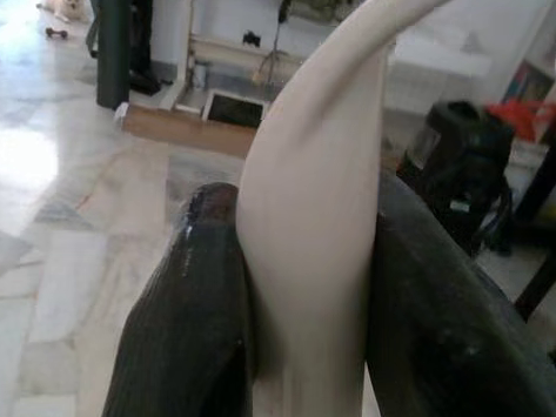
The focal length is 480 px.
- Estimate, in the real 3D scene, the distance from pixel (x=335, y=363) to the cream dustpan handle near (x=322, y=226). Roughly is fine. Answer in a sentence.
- A straight line from pixel (x=335, y=363) to the cream dustpan handle near (x=322, y=226) would be 1 inch long.
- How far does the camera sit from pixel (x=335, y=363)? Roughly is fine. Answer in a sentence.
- The z-distance from the camera to pixel (x=335, y=363) is 3 inches.
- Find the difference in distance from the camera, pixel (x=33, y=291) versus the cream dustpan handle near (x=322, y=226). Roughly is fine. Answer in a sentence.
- Relative to the cream dustpan handle near (x=322, y=226), pixel (x=33, y=291) is further back by 35 inches.
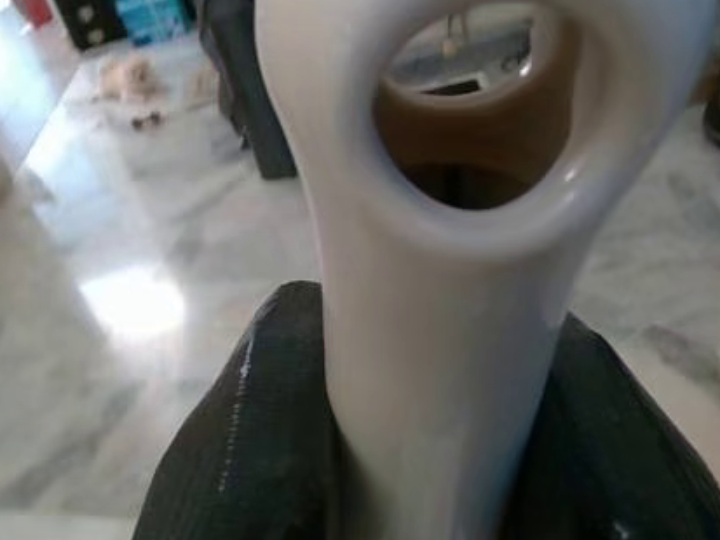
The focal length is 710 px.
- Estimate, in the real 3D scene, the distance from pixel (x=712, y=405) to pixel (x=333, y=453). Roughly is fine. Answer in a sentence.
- A straight line from pixel (x=712, y=405) to pixel (x=333, y=453) would be 41 inches long.
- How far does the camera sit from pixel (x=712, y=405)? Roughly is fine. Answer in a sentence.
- The z-distance from the camera to pixel (x=712, y=405) is 39 inches.
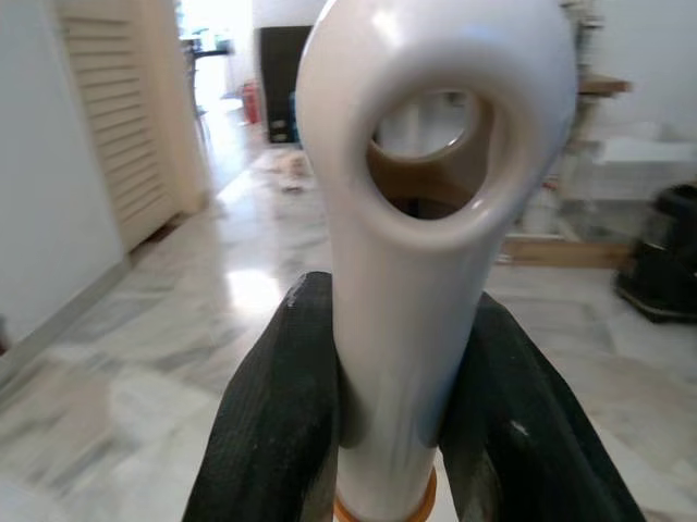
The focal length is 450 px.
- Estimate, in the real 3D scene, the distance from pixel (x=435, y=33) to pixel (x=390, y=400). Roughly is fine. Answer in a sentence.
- A straight line from pixel (x=435, y=33) to pixel (x=390, y=400) would be 2 inches long.
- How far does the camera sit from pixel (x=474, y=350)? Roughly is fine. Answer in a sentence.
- The z-distance from the camera to pixel (x=474, y=350) is 3 inches.
